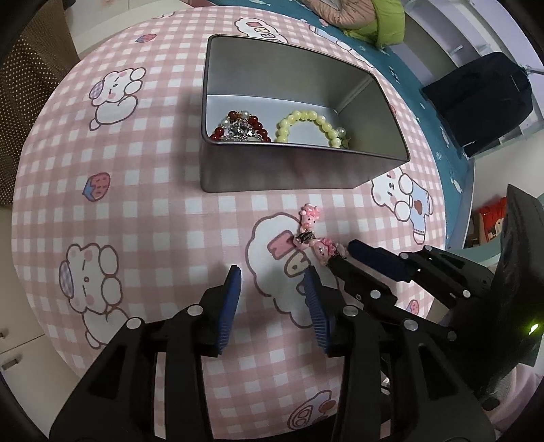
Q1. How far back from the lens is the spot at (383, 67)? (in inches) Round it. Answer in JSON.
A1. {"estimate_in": 33}

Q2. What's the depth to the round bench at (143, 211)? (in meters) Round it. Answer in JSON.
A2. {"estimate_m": 0.13}

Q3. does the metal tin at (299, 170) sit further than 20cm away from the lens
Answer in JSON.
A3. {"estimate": false}

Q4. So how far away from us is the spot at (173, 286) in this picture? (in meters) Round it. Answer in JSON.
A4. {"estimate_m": 0.12}

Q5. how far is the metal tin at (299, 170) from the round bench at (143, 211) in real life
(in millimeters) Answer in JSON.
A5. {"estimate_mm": 109}

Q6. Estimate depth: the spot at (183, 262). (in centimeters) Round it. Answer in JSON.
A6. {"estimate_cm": 13}

